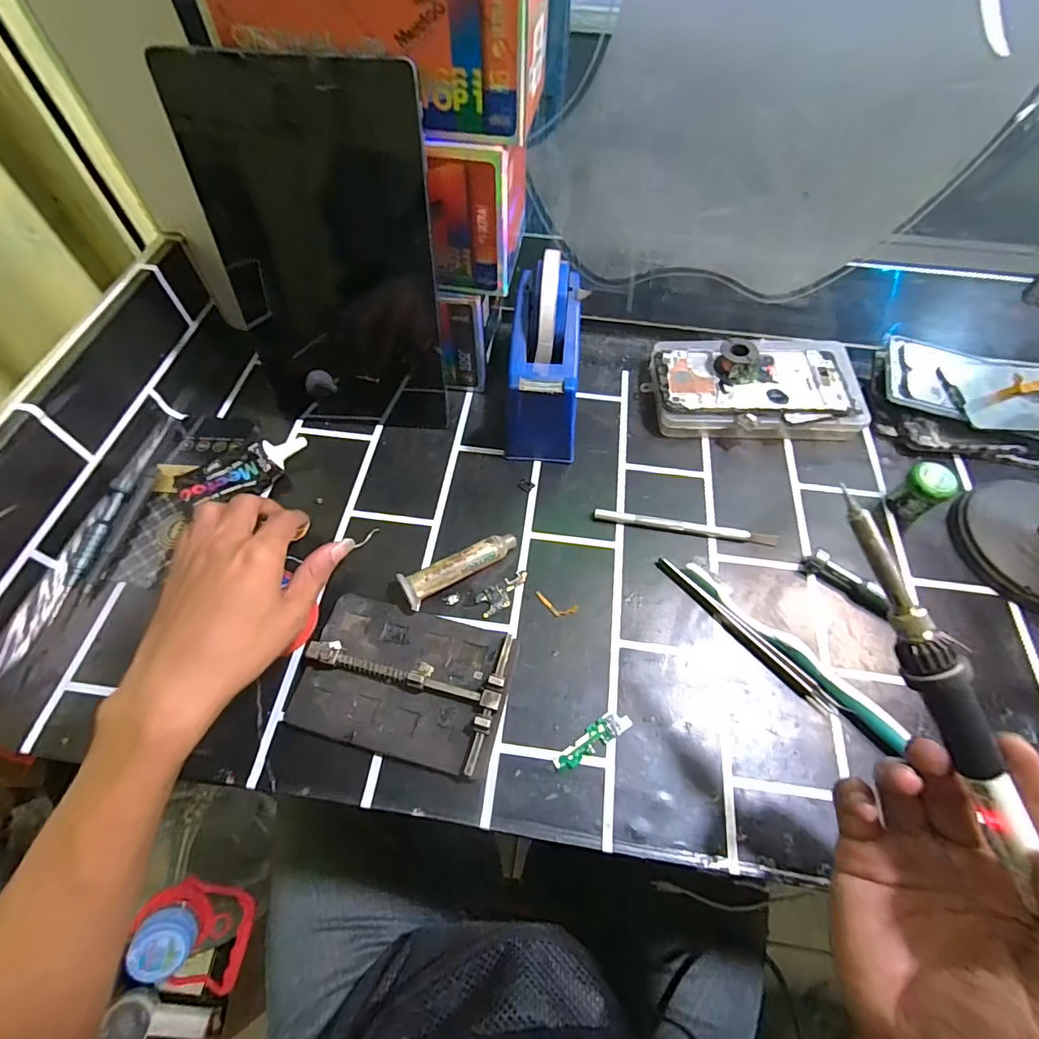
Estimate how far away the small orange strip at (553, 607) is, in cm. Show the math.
Edge pixels: (534, 595), (577, 611)
Physical size across the view ≈ 3.2 cm
Size in the image = √((577 − 534)² + (611 − 595)²) = 46 px
Focal length ≈ 500 px
Depth = focal length × physical size / size in the image = 500 × 3.2 / 46 = 34.8 cm
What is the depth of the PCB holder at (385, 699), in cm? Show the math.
Edge pixels: (303, 654), (502, 711)
Physical size across the view ≈ 13.2 cm
Size in the image = √((502 − 303)² + (711 − 654)²) = 207 px
Depth = focal length × physical size / size in the image = 500 × 13.2 / 207 = 31.9 cm
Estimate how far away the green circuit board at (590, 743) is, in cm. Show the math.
Edge pixels: (556, 769), (626, 715)
Physical size across the view ≈ 5.5 cm
Size in the image = √((626 − 556)² + (769 − 715)²) = 88 px
Depth = focal length × physical size / size in the image = 500 × 5.5 / 88 = 31.2 cm
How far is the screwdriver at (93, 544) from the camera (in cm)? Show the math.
Edge pixels: (117, 477), (58, 613)
Physical size across the view ≈ 10.9 cm
Size in the image = √((117 − 58)² + (613 − 477)²) = 148 px
Depth = focal length × physical size / size in the image = 500 × 10.9 / 148 = 36.8 cm
